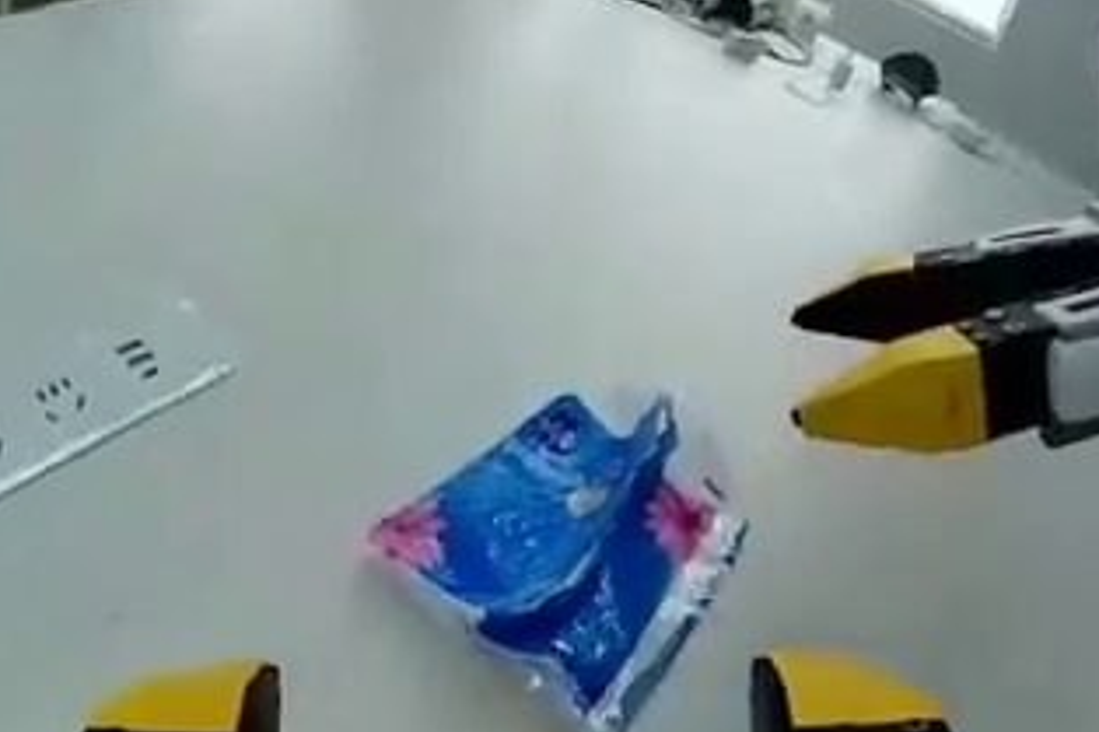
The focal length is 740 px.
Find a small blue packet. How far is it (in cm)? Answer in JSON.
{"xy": [582, 544], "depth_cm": 25.4}
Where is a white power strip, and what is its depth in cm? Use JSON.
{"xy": [124, 376], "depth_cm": 29.1}
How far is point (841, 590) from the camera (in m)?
0.294
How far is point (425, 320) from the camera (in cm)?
36.9
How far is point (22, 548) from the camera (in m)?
0.216
